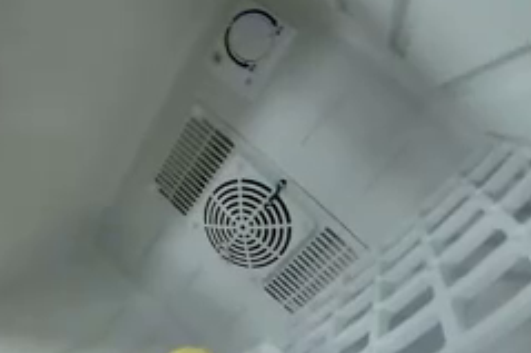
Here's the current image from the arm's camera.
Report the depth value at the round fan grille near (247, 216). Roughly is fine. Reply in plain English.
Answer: The round fan grille near (247, 216) lies at roughly 0.28 metres from the camera.
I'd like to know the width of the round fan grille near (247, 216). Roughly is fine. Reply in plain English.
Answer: The physical width of the round fan grille near (247, 216) comes out to 0.08 metres.
